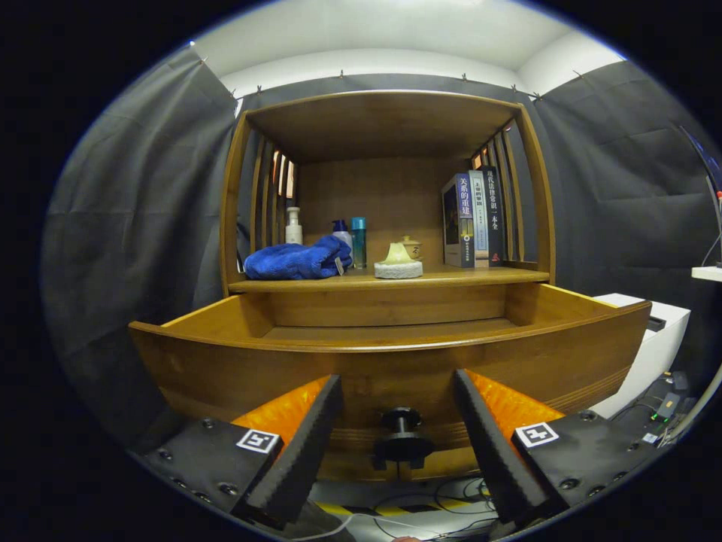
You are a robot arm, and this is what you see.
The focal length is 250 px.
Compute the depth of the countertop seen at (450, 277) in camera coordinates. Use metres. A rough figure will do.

about 0.35 m

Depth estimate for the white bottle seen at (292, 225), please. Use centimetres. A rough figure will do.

about 62 cm

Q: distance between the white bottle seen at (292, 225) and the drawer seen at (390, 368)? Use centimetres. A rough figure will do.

about 56 cm

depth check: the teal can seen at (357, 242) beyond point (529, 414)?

yep

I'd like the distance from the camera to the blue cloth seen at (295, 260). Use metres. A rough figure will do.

about 0.40 m

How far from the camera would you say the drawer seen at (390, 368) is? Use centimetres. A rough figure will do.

about 14 cm

